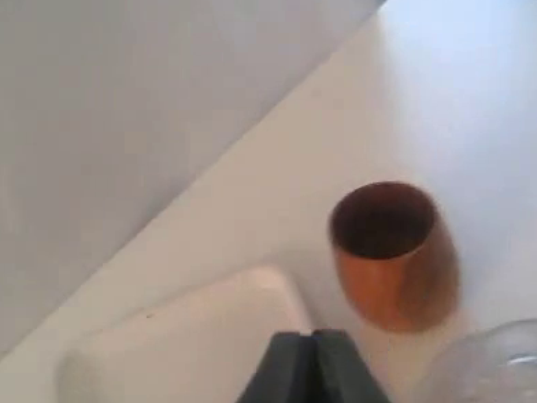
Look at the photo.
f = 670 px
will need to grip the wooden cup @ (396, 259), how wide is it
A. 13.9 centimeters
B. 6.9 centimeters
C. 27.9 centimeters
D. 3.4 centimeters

B. 6.9 centimeters

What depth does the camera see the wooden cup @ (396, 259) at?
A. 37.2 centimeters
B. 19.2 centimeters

A. 37.2 centimeters

